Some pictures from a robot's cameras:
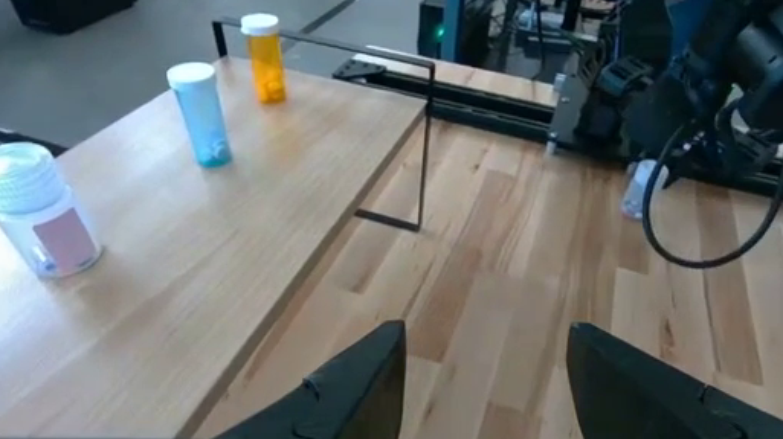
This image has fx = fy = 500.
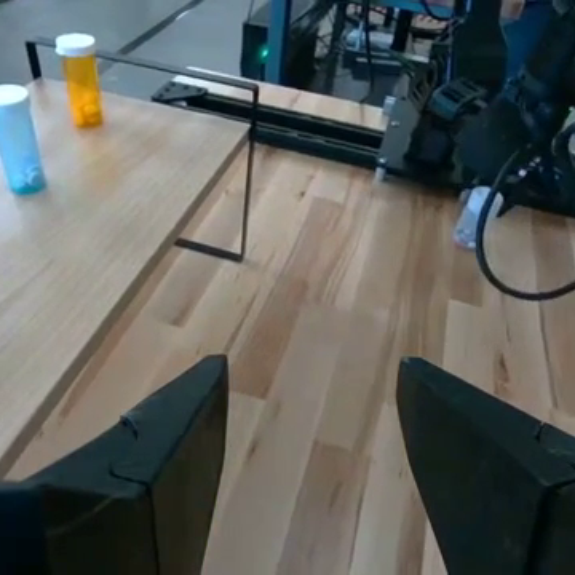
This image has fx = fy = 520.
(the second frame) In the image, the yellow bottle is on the left.
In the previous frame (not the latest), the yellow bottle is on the left.
